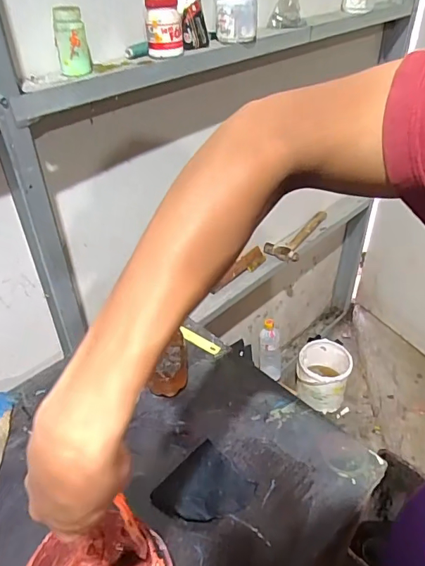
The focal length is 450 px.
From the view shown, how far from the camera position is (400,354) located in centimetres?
171.8

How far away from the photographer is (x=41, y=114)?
64.0cm

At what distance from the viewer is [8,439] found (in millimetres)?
692

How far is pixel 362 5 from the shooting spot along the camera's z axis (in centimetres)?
104.3

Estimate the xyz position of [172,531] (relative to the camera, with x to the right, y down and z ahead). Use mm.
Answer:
(-53, 331, 598)

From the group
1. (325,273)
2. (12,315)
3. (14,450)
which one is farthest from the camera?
(325,273)

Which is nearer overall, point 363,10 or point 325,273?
point 363,10

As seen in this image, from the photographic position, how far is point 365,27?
108.5 centimetres

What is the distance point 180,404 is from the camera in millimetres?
736

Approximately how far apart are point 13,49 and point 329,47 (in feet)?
2.492

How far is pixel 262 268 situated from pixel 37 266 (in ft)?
2.262

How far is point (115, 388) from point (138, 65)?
24.87 inches

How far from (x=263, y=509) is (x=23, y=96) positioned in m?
0.646

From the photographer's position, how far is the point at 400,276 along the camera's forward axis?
152.7cm

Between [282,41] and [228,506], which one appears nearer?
[228,506]

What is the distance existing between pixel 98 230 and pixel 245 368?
388mm

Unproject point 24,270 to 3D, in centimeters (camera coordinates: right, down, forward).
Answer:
(-34.0, -2.3, 81.3)

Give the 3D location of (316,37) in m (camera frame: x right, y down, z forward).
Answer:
(0.226, -0.531, 0.968)

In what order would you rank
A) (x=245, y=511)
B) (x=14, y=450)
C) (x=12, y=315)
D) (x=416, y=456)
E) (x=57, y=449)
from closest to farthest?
(x=57, y=449) < (x=245, y=511) < (x=14, y=450) < (x=12, y=315) < (x=416, y=456)

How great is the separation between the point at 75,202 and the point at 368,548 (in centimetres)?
116.4

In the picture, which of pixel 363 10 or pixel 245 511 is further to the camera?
pixel 363 10

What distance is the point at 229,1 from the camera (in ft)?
2.580

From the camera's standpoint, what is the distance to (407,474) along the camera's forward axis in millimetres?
1061
